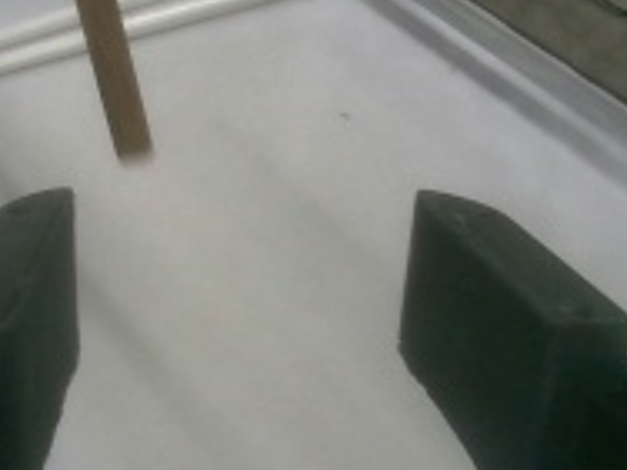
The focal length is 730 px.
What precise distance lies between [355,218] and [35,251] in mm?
150

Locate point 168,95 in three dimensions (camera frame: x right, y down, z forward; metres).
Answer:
(-0.049, -0.047, 0.237)

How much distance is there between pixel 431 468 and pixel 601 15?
13.4cm

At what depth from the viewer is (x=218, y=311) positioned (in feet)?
0.687

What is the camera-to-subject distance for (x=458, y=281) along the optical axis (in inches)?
3.66

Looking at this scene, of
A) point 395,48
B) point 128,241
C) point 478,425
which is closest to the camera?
point 478,425

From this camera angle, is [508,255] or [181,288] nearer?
[508,255]

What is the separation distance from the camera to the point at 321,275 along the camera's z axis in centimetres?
21.6

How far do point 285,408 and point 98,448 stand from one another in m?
0.052

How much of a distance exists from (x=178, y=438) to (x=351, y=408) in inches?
1.86

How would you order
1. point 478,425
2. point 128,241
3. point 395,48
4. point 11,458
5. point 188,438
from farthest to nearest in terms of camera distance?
point 395,48 → point 128,241 → point 188,438 → point 478,425 → point 11,458

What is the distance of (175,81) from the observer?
23.9 cm

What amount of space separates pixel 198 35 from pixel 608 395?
7.93 inches

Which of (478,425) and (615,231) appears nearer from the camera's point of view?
(478,425)

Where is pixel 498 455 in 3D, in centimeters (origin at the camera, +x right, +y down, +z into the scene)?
(2.0, 2.4, 8.6)

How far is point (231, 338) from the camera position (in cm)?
20.7

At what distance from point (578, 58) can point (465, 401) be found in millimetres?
175

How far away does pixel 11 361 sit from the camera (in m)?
0.067

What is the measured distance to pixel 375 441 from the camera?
0.652 ft

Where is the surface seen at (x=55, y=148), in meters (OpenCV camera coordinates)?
(-0.085, -0.028, 0.228)

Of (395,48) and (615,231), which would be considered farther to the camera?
(395,48)

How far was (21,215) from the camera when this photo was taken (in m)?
0.089

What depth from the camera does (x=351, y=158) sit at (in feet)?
0.757
